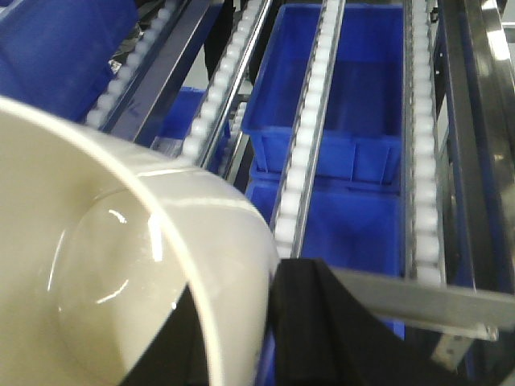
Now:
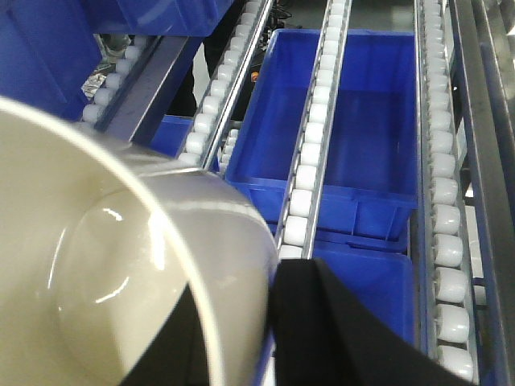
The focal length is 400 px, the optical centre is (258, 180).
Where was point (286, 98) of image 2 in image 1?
[291, 68]
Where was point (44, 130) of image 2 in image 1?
on the gripper
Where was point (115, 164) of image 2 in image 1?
on the gripper
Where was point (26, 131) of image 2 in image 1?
on the gripper
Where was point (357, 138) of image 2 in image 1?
[355, 102]
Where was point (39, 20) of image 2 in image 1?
out of view
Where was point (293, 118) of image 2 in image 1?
[298, 85]
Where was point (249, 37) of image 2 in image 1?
[262, 1]
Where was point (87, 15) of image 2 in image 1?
out of view
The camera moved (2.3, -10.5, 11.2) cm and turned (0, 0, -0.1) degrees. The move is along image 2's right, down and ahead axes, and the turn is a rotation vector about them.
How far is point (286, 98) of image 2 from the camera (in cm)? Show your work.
In image 1: (291, 68)
Lens distortion: small
Corrected for the turn = (291, 68) rotated by (0, 0, 0.1) degrees = (291, 68)
Disparity in y = 68 − 98 = -30 px
Pixels from centre = 68 − 180 = -112 px
Depth = (focal length × move down − pixels from centre × move ahead) / disparity = (400 × (-10.5) − (-112) × 11.2) / (-30) = (-4200 − (-1254.4)) / (-30) = -2945.6 / (-30) = 98.2 cm
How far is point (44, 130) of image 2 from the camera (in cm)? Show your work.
In image 1: it moves with the camera, so can't triangulate
Estimated depth ≈ 11.3 cm
